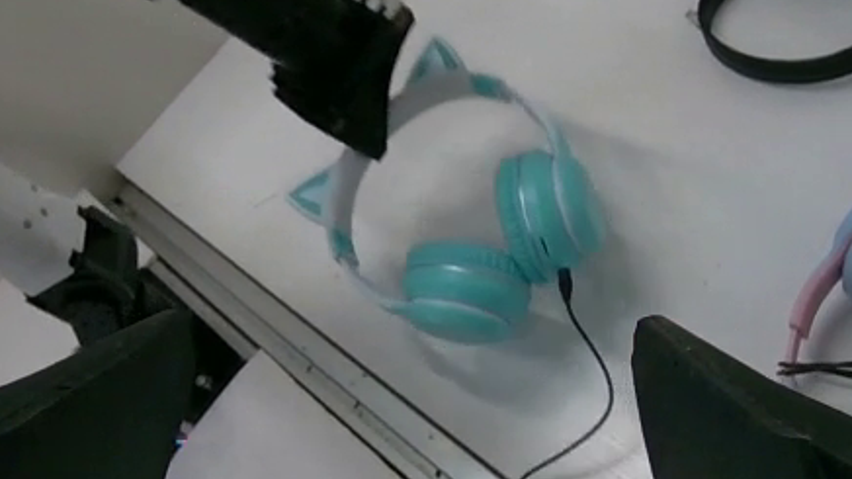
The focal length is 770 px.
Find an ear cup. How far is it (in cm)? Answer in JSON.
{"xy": [468, 290], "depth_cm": 46.4}
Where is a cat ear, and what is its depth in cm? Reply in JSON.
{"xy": [442, 59], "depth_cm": 57.3}
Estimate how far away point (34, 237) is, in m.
0.535
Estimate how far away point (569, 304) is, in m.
0.538
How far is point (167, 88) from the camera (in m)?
0.916
